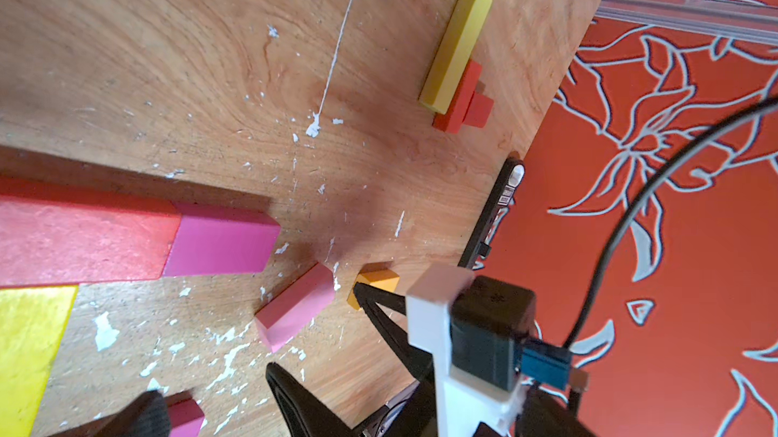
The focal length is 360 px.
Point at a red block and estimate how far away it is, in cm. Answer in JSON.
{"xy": [46, 234], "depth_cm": 11.7}
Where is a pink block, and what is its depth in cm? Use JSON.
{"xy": [309, 295], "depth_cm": 25.8}
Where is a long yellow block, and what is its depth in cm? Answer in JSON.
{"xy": [3, 331], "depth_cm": 11.9}
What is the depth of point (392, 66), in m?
0.244
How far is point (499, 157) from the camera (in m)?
0.520
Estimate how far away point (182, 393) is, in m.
0.217
